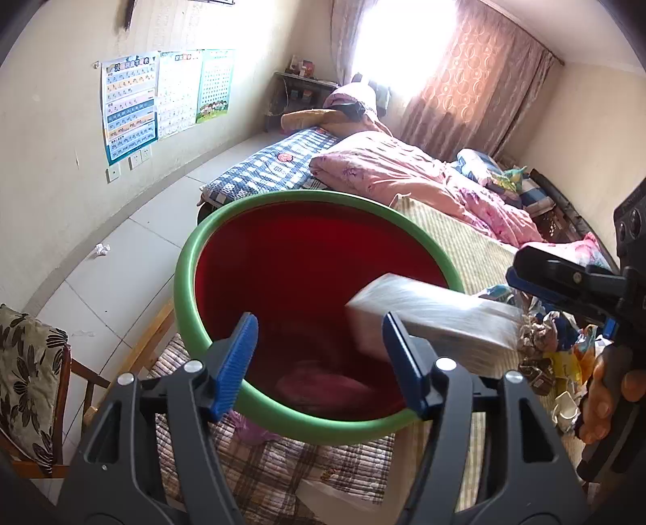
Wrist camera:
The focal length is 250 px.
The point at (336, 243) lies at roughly 29 centimetres from the camera.
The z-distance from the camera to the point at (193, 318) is 12 centimetres.
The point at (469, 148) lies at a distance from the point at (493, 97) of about 73 centimetres.
